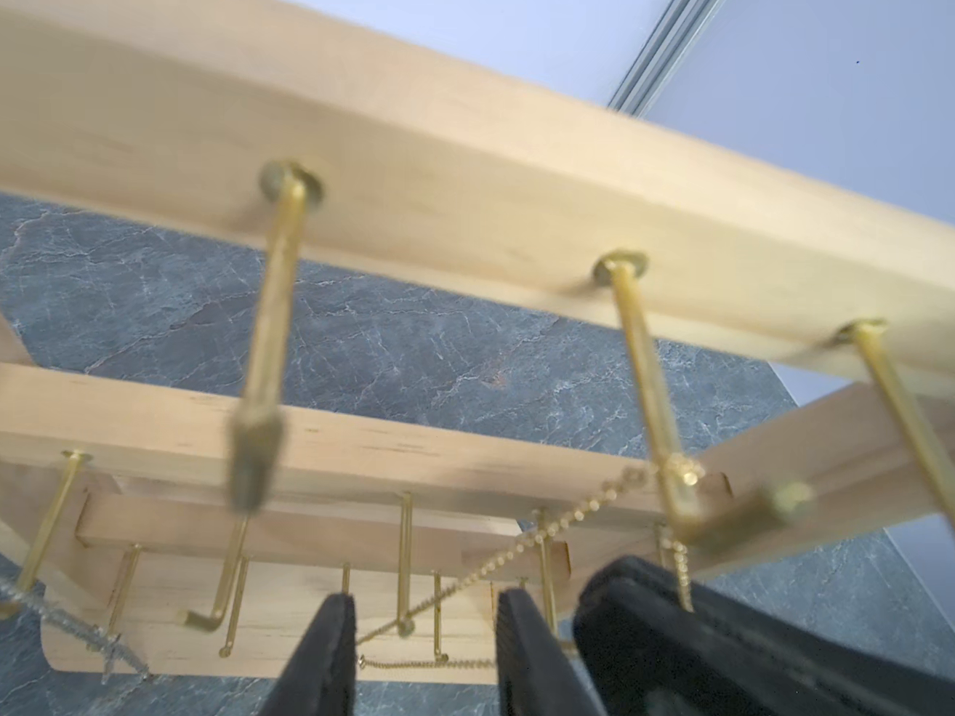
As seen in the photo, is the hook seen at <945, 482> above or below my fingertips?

above

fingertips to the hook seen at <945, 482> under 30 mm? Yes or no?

no

